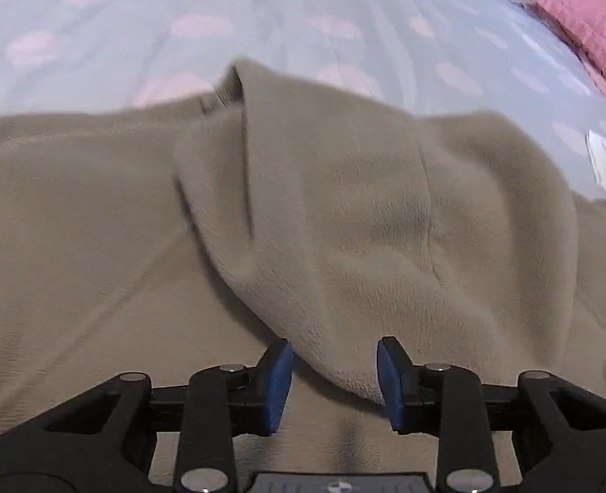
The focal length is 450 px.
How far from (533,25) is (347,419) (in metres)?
1.094

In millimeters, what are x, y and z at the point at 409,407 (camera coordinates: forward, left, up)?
(95, -24, -36)

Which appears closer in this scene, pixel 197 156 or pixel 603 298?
pixel 197 156

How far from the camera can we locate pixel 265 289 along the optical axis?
0.697 feet

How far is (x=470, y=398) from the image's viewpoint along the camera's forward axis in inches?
3.37

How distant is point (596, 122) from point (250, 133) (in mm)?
661

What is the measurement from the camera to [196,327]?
0.729 ft

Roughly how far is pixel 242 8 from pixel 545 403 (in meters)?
0.559

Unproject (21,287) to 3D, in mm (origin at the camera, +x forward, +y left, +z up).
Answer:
(204, 150, -22)

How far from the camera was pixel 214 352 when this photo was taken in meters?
0.216

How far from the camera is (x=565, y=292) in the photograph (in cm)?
24.9

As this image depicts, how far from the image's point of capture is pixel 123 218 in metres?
0.246

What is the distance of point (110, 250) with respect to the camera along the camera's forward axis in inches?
9.20

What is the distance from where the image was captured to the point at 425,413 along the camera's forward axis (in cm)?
9.5

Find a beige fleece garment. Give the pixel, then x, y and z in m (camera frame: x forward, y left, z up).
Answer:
(94, 249), at (0.231, 0.116, -0.002)

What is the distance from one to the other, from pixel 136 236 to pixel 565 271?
0.263 m

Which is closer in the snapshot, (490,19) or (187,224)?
(187,224)

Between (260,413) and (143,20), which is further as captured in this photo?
(143,20)
